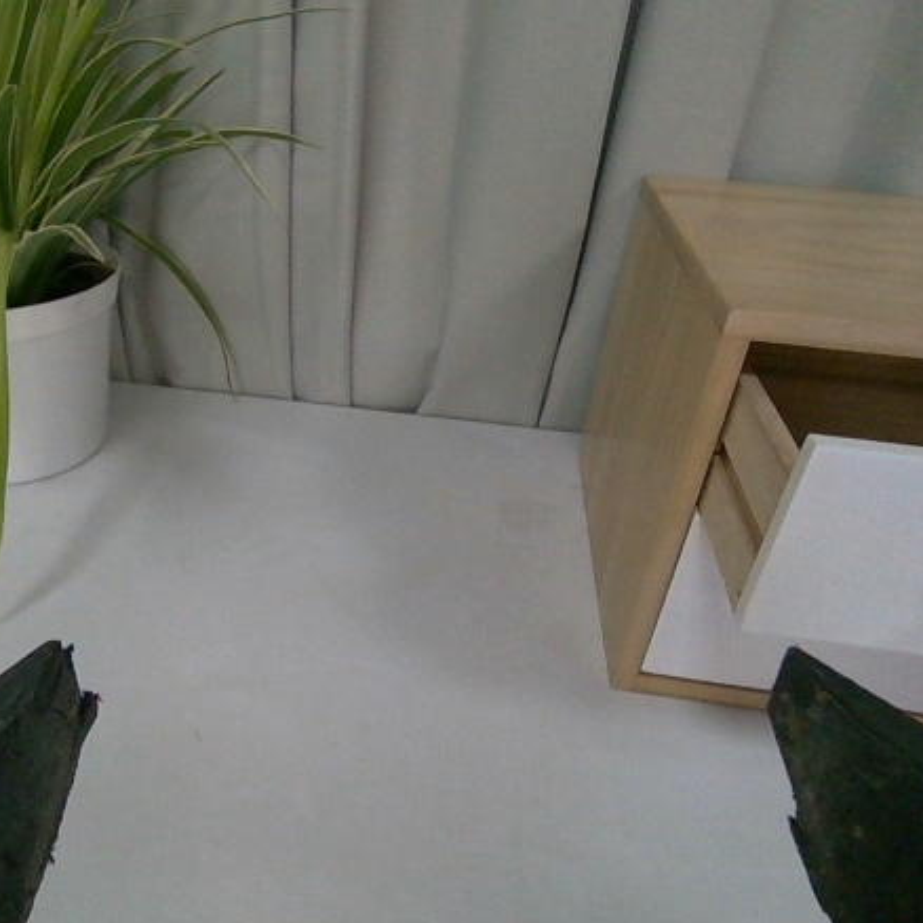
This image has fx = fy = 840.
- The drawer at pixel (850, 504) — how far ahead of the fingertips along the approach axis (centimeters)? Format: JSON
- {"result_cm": 15.7}
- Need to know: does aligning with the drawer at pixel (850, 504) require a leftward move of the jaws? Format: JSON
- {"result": false}
